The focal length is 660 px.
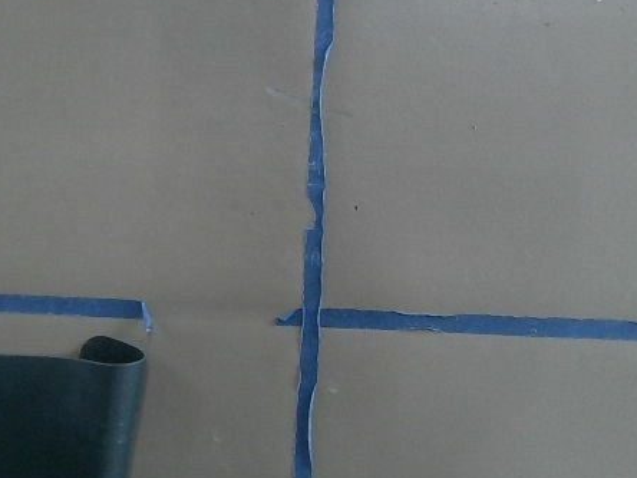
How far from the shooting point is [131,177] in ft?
1.178

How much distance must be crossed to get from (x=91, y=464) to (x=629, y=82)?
33.4 cm

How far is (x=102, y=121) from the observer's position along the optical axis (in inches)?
14.24

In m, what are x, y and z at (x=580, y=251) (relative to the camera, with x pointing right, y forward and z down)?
(0.133, 0.330, 0.007)

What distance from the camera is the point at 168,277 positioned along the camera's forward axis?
1.168 ft

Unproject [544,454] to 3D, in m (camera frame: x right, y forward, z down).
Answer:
(0.113, 0.331, 0.107)

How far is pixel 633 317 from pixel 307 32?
0.223m

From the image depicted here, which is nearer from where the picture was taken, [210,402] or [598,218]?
[598,218]

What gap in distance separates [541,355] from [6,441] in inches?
11.06

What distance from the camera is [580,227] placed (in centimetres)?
33.0

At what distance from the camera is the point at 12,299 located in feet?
1.201

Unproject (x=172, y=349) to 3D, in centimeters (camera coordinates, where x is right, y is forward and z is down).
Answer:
(-7.6, 35.5, 5.8)

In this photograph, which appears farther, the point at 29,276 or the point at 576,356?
the point at 29,276

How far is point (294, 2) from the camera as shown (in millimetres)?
350

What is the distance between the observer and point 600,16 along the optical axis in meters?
0.330

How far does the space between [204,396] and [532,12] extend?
26.3 centimetres

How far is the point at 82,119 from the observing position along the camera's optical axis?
36.3 cm

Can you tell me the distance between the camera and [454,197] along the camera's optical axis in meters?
0.338

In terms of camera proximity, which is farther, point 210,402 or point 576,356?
point 210,402

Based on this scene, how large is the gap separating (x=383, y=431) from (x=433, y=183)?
129 millimetres

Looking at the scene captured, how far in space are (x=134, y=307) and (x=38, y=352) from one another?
57mm
